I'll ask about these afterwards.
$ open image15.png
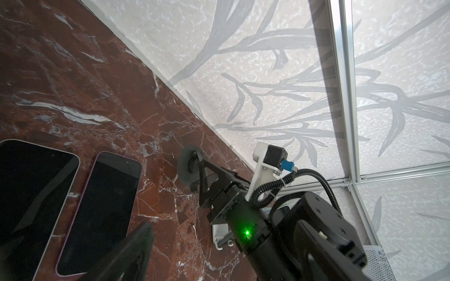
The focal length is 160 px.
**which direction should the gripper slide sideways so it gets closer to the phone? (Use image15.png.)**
left

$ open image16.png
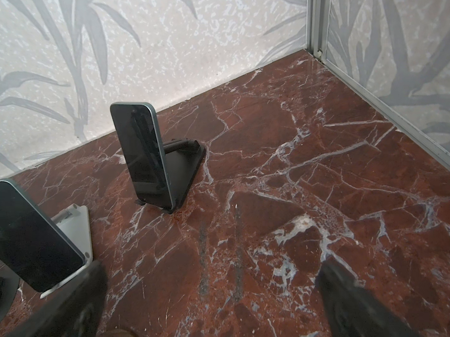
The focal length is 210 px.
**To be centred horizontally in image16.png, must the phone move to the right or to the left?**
right

